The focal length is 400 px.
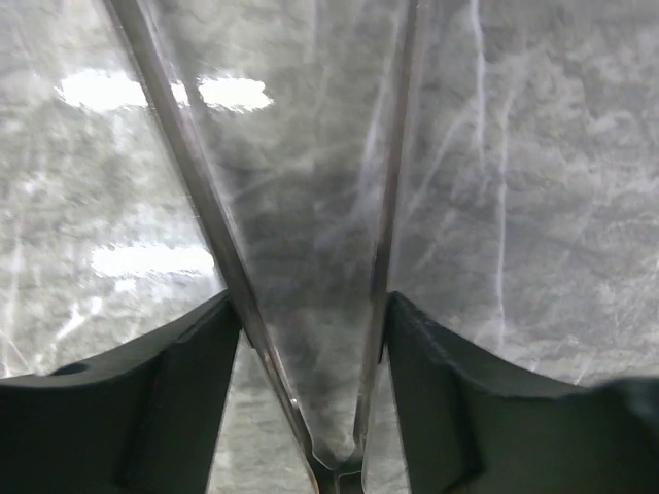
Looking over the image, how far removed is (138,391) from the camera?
7.3 centimetres

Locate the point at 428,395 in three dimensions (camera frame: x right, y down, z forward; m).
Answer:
(0.022, 0.033, 0.089)

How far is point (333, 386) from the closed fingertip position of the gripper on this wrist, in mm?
47

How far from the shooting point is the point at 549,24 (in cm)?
12.3

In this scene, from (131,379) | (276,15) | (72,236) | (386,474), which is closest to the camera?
(131,379)

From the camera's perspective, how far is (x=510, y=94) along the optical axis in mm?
130

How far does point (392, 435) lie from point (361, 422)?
1.7 cm

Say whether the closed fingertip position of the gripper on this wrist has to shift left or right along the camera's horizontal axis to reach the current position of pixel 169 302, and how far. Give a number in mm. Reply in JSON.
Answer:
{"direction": "left", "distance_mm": 54}

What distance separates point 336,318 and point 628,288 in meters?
0.118

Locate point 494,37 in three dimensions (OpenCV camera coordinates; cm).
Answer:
(5.2, -6.6, 12.4)

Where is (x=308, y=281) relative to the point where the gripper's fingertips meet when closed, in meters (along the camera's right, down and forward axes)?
(-0.002, -0.006, 0.003)

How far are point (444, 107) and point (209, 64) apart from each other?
75 mm

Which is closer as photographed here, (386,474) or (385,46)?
(385,46)

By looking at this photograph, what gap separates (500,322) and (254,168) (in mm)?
114

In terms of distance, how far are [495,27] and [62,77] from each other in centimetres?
13.4

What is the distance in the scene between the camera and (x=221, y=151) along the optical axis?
0.133 metres

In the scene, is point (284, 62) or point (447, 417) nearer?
point (447, 417)

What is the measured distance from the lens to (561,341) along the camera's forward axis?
0.552 ft

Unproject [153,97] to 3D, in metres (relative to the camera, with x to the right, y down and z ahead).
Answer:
(-0.055, -0.048, 0.125)

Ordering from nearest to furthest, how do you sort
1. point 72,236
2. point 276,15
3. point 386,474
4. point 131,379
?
point 131,379
point 276,15
point 72,236
point 386,474

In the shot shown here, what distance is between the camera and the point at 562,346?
169mm

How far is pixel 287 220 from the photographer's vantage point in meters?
0.143

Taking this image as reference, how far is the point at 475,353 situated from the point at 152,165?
0.113 meters

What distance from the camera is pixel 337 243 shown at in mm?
147

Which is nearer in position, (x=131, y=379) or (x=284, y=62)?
(x=131, y=379)

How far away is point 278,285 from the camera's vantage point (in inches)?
5.99

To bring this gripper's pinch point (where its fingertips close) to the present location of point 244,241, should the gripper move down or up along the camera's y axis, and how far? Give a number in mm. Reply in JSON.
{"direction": "up", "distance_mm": 21}
